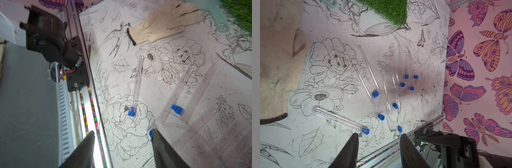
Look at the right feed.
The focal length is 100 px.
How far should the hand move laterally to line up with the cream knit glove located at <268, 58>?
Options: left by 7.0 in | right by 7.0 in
left by 7.0 in
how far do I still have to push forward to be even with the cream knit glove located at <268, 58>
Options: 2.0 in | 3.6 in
3.6 in
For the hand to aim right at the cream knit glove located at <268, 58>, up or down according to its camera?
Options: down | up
up
